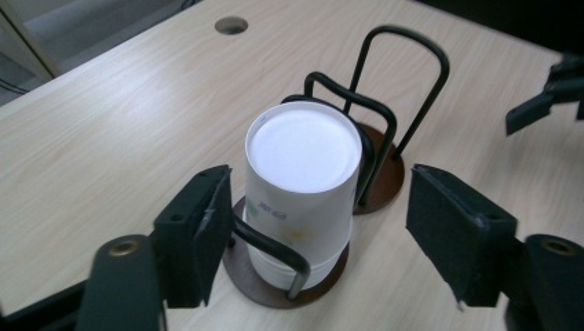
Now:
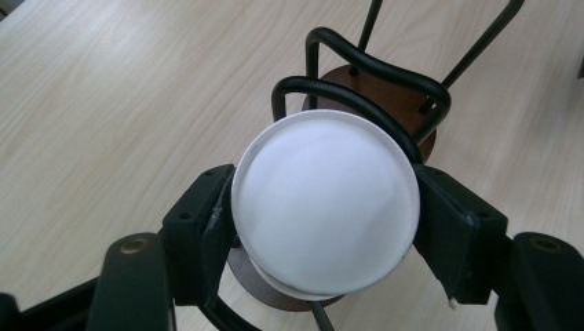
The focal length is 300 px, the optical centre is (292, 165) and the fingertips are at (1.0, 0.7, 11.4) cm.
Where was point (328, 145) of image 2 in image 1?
[312, 128]
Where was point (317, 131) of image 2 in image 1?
[305, 117]
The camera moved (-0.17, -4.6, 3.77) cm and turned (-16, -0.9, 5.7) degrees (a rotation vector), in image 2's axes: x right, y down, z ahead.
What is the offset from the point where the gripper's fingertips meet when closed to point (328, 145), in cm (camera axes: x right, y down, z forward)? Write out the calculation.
In image 1: (312, 128)
Lens distortion: small
Corrected for the turn = (312, 128) rotated by (16, 0.9, -5.7) degrees = (310, 35)
Disparity in y = 35 - 145 = -110 px
Pixels from centre = 35 - 165 = -130 px
Depth = (focal length * move down - pixels from centre * move ahead) / disparity = (300 * (-4.6) - (-130) * 3.77) / (-110) = (-1380 - (-490.1)) / (-110) = -889.9 / (-110) = 8.1 cm
Right of the camera = (x - centre x) * depth / focal length = (328 - 292) * 8.1 / 300 = 1.0 cm
Down from the camera = (y - centre y) * depth / focal length = (145 - 165) * 8.1 / 300 = -0.5 cm
Offset = (right, down, depth) - fingertips = (1.0, -0.5, 8.1) - (1.0, 0.7, 11.4) = (0.0, -1.2, -3.3) cm
If I closed now, would that point be between the fingertips? no
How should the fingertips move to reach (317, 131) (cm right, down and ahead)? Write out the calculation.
In image 1: (305, 117)
Lens distortion: small
Corrected for the turn = (305, 117) rotated by (16, 0.9, -5.7) degrees = (301, 23)
Disparity in y = 23 - 131 = -108 px
Pixels from centre = 23 - 165 = -142 px
Depth = (focal length * move down - pixels from centre * move ahead) / disparity = (300 * (-4.6) - (-142) * 3.77) / (-108) = (-1380 - (-535.34)) / (-108) = -844.66 / (-108) = 7.8 cm
Right of the camera = (x - centre x) * depth / focal length = (317 - 292) * 7.8 / 300 = 0.7 cm
Down from the camera = (y - centre y) * depth / focal length = (131 - 165) * 7.8 / 300 = -0.9 cm
Offset = (right, down, depth) - fingertips = (0.7, -0.9, 7.8) - (1.0, 0.7, 11.4) = (-0.3, -1.6, -3.6) cm
If I closed now, would that point be between the fingertips? no
